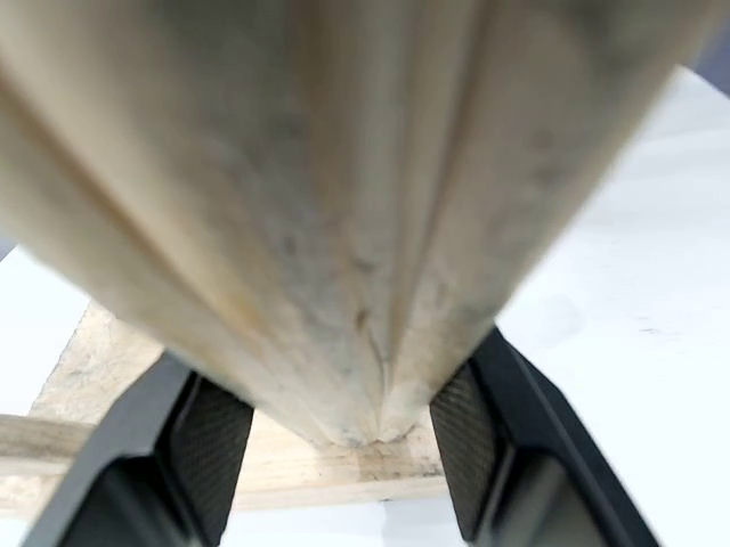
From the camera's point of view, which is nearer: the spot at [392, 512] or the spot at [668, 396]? the spot at [392, 512]
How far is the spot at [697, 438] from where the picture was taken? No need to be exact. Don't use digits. five inches
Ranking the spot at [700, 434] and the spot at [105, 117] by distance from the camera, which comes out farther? the spot at [700, 434]
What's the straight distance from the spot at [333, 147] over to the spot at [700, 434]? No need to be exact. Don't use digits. seven inches
